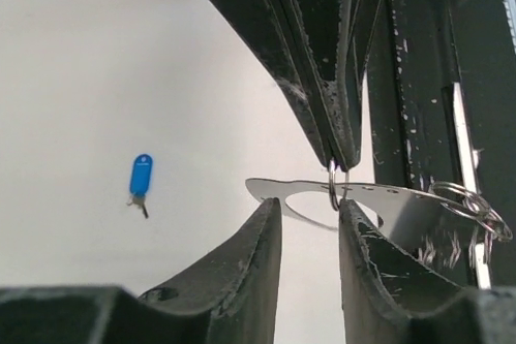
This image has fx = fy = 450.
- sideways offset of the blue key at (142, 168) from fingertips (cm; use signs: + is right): -18.6
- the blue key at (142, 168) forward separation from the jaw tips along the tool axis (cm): 21.8
